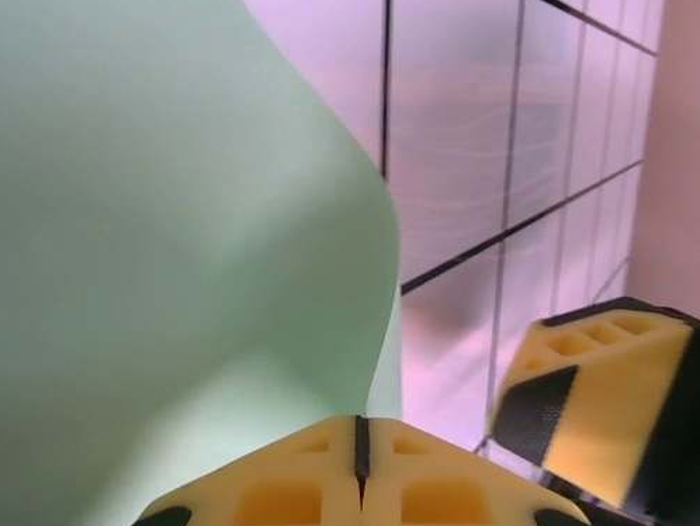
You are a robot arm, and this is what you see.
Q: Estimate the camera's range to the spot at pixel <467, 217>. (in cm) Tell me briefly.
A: About 20.4 cm.
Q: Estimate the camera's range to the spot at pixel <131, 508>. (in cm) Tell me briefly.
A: About 10.0 cm.
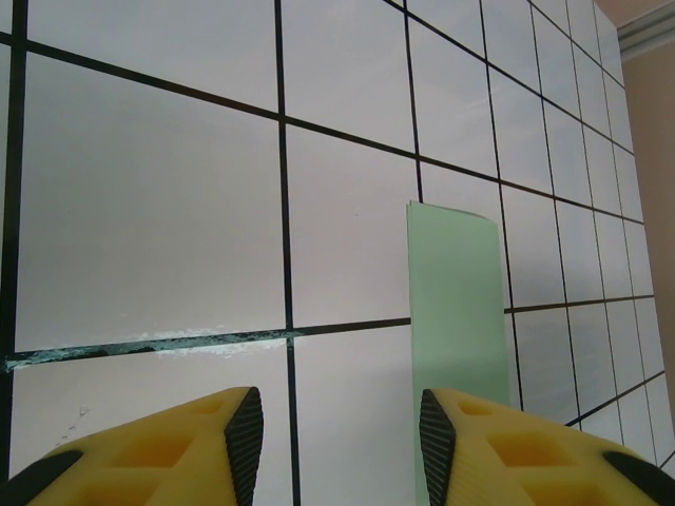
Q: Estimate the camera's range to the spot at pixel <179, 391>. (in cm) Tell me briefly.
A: About 15.1 cm.
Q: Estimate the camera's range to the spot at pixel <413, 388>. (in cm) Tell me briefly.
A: About 23.2 cm.
